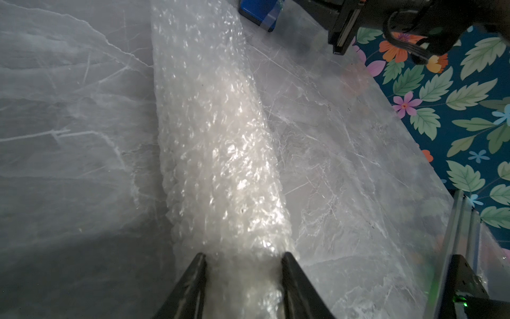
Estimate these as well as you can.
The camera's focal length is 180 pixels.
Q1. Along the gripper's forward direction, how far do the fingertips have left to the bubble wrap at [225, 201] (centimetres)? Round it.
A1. 1

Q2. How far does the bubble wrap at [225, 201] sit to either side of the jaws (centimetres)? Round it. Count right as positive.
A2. -1

